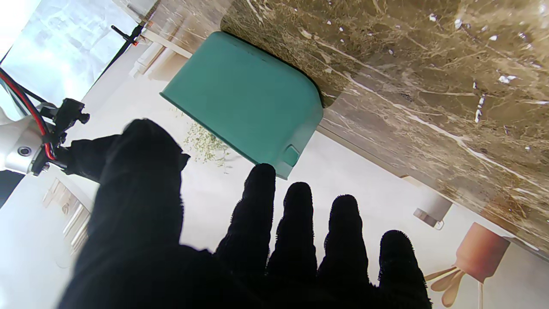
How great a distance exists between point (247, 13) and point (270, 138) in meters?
0.159

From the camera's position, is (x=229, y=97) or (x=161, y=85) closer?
(x=229, y=97)

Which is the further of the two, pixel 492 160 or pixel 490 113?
pixel 492 160

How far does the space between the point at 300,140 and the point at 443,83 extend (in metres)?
0.227

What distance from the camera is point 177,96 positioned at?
0.369 metres

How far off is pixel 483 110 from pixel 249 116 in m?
0.257

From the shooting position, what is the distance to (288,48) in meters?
0.304

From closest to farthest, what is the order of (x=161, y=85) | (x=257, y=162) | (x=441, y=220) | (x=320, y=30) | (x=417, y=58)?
(x=417, y=58) → (x=320, y=30) → (x=257, y=162) → (x=441, y=220) → (x=161, y=85)

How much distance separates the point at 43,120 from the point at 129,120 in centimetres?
65.0

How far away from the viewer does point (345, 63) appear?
25.7 cm

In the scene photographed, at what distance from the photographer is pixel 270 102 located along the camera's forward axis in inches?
13.31

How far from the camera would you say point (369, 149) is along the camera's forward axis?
0.482 m

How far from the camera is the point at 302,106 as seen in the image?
1.126 ft

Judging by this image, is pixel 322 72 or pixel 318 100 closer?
pixel 322 72

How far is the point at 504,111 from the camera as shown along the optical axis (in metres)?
0.176

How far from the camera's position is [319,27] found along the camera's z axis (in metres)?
0.226

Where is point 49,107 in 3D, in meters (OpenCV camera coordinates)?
(-0.315, -0.069, 0.318)

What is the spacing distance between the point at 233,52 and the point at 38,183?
3.704 ft

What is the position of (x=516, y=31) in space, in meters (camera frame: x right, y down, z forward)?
(0.128, -0.068, 0.122)

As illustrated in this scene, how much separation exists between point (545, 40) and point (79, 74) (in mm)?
2157

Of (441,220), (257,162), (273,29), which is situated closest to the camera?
(273,29)

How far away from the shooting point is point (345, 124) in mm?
433

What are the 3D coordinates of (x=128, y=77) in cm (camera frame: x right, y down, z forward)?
(-61.6, -33.3, 95.9)
